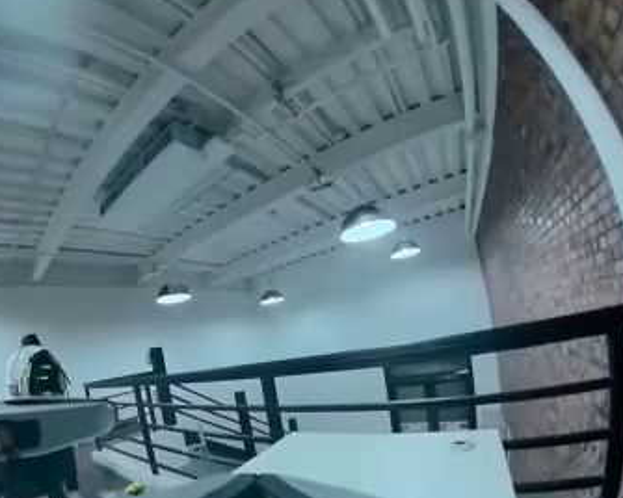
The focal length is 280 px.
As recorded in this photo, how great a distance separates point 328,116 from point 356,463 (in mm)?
2754

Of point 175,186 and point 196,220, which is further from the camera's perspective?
point 196,220

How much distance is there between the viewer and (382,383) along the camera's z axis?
5.47 meters

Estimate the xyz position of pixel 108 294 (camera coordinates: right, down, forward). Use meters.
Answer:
(-3.409, 0.600, 4.021)

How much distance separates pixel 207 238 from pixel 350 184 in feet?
6.84

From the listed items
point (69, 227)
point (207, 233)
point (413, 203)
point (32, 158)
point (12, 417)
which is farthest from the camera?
point (413, 203)

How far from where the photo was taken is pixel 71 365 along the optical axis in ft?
9.98

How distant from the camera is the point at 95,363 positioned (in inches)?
132.52

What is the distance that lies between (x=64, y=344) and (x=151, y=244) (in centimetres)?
210.3

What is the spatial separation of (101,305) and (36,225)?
1.88 m

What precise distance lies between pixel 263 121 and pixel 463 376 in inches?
227.70

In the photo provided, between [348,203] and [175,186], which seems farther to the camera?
[348,203]

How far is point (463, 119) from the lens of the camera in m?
2.52

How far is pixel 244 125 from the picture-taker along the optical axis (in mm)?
2126

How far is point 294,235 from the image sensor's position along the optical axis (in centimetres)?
527.9

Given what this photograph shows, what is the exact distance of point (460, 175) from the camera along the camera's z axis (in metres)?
4.27

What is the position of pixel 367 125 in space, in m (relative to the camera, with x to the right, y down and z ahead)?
(0.564, -1.239, 2.908)

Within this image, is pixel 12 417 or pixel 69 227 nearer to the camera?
pixel 12 417

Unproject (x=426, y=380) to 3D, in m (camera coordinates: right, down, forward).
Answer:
(2.571, 2.648, 5.528)

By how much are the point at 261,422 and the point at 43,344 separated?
4.09 metres

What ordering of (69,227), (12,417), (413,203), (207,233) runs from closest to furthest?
(12,417) → (69,227) → (207,233) → (413,203)

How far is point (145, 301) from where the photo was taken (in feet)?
15.03

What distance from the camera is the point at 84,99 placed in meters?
1.61
